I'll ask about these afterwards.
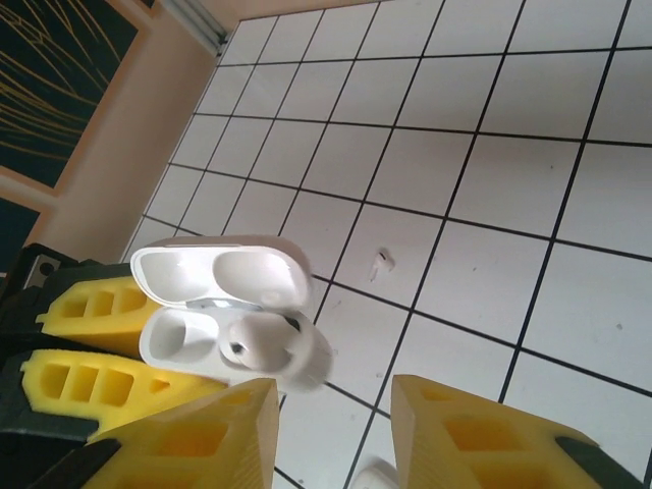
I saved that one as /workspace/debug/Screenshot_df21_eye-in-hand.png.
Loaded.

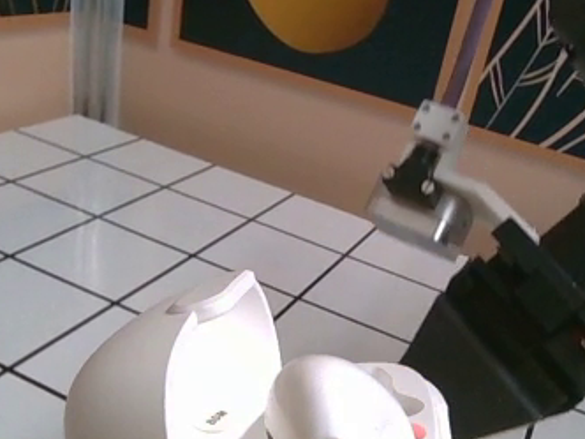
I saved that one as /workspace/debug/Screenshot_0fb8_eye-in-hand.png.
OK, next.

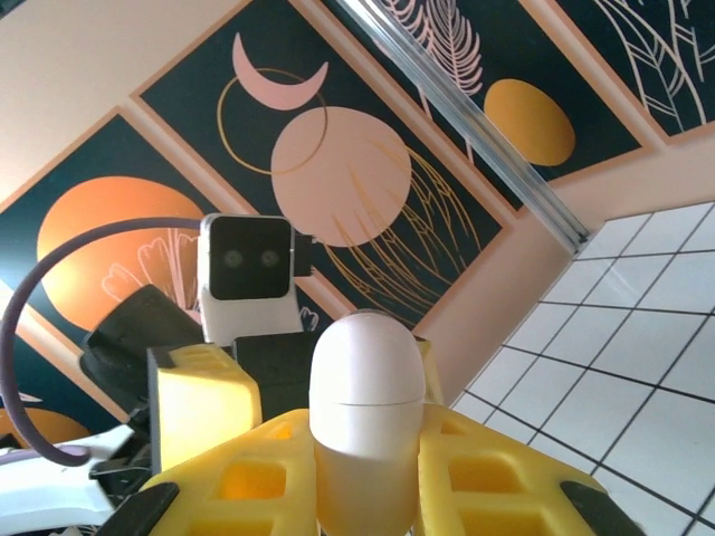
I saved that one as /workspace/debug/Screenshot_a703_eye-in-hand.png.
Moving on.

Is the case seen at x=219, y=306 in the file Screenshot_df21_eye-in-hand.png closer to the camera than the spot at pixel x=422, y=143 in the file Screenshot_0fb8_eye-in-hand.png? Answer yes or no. yes
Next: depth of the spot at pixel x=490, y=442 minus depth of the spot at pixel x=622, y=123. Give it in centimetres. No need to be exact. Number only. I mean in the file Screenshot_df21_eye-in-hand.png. -29
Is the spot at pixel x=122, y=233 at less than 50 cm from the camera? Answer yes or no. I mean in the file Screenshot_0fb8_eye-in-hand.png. no
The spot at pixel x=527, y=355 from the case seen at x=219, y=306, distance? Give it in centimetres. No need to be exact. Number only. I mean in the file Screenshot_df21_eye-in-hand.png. 30
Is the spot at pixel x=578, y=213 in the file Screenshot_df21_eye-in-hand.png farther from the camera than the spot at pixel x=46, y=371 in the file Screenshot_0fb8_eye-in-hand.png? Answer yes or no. no
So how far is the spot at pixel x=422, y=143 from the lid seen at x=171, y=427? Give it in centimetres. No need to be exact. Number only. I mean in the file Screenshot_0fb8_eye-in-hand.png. 25
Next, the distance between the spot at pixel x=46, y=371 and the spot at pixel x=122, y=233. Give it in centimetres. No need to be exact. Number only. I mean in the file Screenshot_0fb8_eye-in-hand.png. 20
